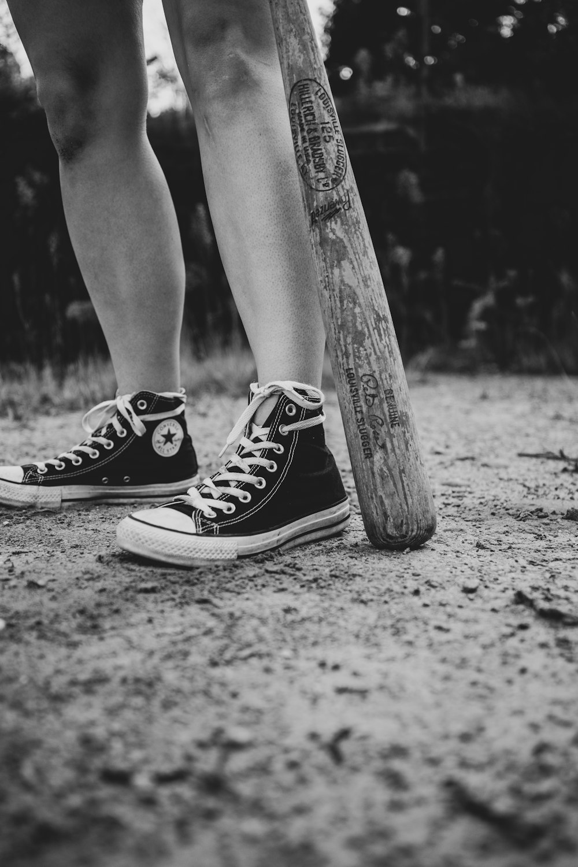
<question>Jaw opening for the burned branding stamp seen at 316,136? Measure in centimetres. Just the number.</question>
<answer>4.6</answer>
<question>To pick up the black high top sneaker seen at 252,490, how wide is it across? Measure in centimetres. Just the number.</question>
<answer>11.8</answer>
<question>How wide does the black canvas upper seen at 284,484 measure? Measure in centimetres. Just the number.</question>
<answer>10.4</answer>
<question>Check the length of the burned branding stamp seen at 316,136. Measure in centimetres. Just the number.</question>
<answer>10.8</answer>
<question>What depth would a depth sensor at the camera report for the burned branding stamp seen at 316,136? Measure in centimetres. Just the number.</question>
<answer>101.3</answer>
